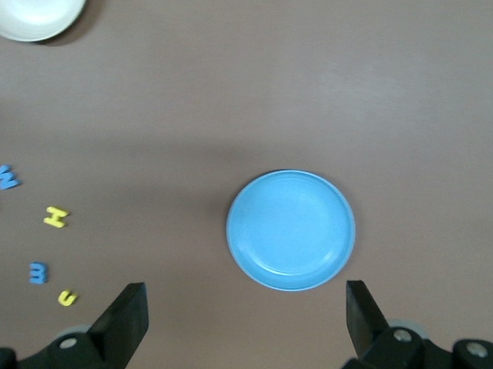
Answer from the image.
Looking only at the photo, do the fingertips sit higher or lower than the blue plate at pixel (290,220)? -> In the photo, the fingertips appear lower than the blue plate at pixel (290,220).
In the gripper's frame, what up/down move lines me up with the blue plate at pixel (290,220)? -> The gripper should go 8 cm down.
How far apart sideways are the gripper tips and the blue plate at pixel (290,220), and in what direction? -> It's 5 cm to the right.
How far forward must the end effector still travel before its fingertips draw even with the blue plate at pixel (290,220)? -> 38 cm forward.
